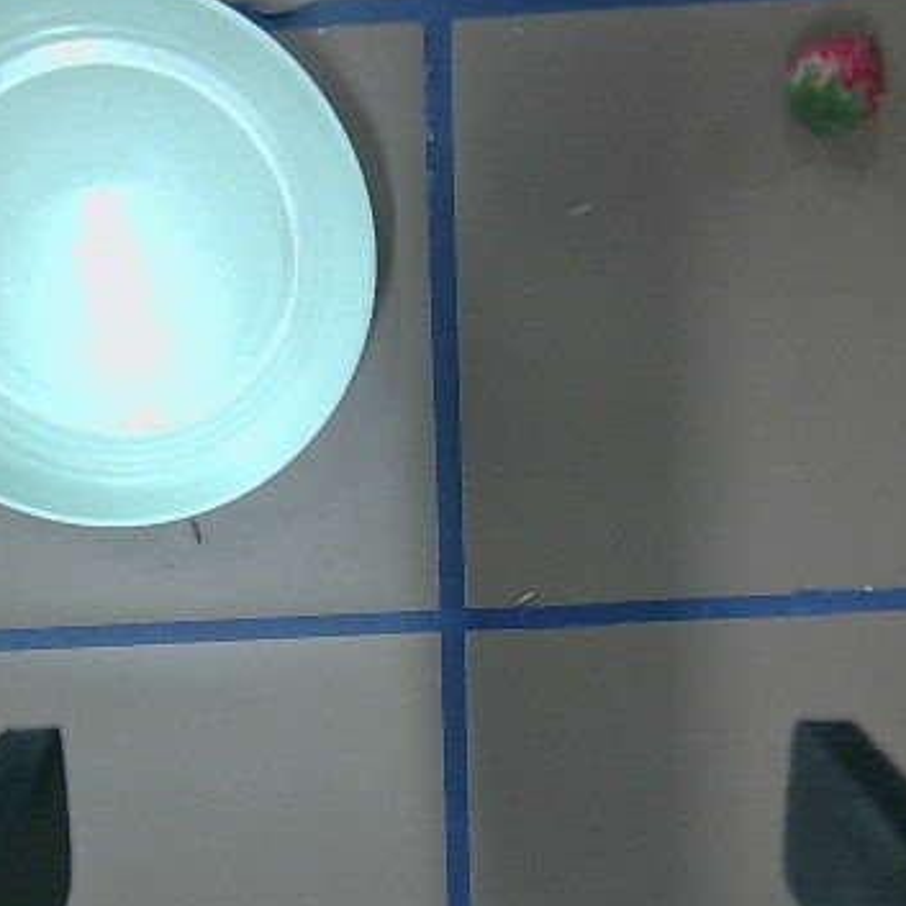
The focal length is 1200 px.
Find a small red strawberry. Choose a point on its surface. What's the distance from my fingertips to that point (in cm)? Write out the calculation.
Where the fingertips would meet: pixel (425, 749), depth ≈ 15.9 cm
Small red strawberry: pixel (835, 78), depth ≈ 39.4 cm
Forward = object depth - fingertip depth = 39.4 - 15.9 = 23.5 cm
Right of the fingertips ≈ 15.1 cm
Down from the fingertips ≈ -16.3 cm
Total distance = sqrt(forward^2 + right^2 + down^2) = sqrt(23.5^2 + 15.1^2 + (-16.3)^2) = 32.3 cm
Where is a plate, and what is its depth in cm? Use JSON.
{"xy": [98, 229], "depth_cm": 43.7}
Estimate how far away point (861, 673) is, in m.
0.492
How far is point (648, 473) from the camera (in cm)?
46.8
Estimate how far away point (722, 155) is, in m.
0.430
